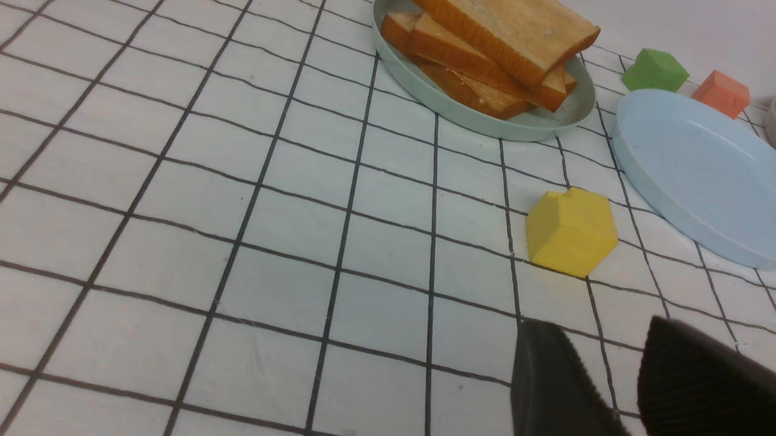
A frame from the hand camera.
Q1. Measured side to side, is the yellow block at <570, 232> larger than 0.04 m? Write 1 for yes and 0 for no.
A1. 1

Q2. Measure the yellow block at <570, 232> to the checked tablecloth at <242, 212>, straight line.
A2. Approx. 0.164 m.

